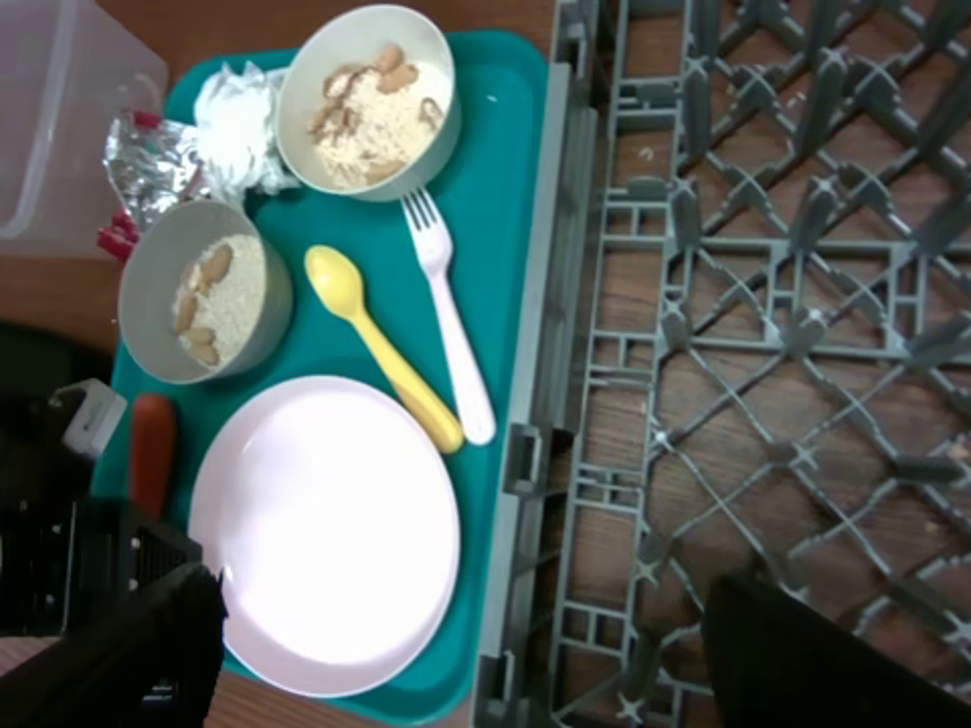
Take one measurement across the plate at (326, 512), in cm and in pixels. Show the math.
Real span ≈ 18.3 cm
Edge pixels: (280, 385), (377, 683)
Span in the image = √((377 - 280)² + (683 - 385)²) = 313 px
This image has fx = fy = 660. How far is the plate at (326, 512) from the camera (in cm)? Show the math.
Depth = focal length × real span / span in the image = 660 × 18.3 / 313 = 38.6 cm
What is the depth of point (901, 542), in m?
0.298
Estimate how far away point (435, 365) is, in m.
0.394
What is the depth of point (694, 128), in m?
0.318
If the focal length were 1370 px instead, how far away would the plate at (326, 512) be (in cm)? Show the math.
Depth = focal length × real span / span in the image = 1370 × 18.3 / 313 = 80.1 cm
